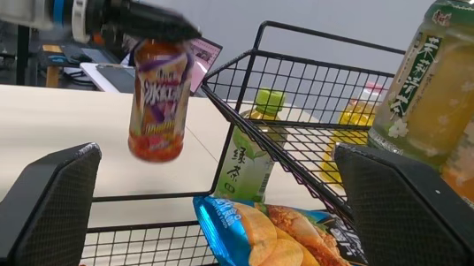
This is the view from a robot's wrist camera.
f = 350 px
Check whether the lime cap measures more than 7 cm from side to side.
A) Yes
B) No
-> B
